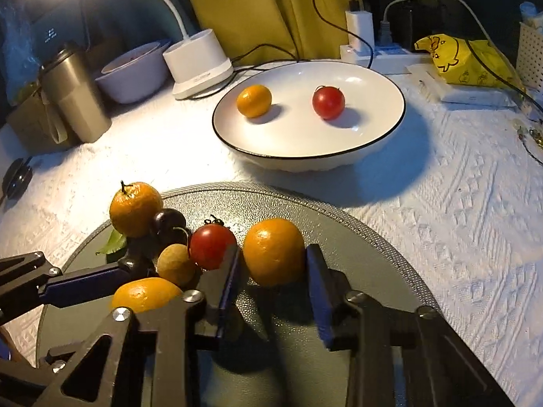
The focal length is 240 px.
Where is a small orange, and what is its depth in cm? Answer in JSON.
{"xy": [274, 243], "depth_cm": 11.1}
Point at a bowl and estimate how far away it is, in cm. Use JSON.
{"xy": [290, 138], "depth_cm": 20.8}
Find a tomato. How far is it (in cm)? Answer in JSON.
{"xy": [329, 103], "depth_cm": 20.0}
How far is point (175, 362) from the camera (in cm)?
4.8
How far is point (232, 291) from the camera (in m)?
0.09
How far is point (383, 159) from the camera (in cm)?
17.9
